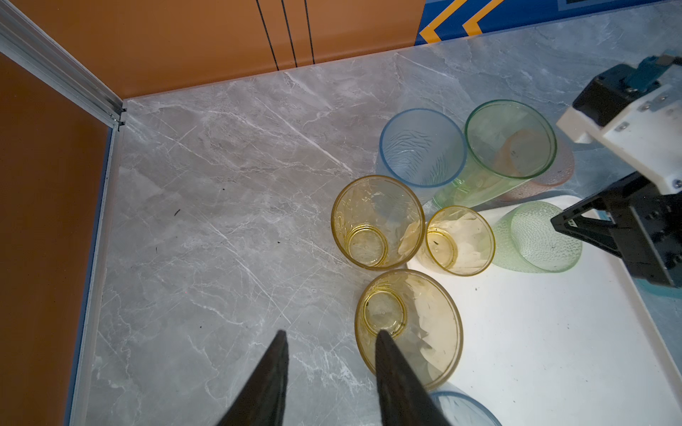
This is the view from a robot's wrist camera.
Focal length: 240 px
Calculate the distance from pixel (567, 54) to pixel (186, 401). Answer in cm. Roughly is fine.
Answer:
78 centimeters
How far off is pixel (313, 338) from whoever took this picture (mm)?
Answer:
316 millimeters
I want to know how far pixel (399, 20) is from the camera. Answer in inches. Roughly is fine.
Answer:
17 inches
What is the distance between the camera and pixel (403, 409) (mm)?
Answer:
61 millimeters
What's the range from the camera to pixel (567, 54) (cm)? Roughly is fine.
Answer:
42 centimeters
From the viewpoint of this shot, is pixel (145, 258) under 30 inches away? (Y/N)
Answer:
Y
